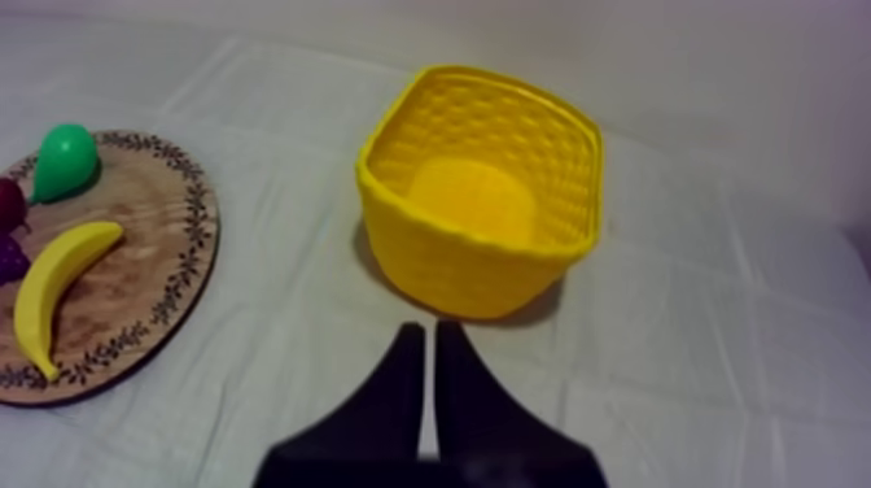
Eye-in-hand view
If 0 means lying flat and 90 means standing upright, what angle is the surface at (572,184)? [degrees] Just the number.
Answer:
75
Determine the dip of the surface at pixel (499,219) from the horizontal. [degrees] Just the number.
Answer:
1
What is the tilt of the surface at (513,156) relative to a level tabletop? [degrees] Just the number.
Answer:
79
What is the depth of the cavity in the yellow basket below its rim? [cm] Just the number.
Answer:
10.6
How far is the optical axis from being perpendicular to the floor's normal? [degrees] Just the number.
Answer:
49
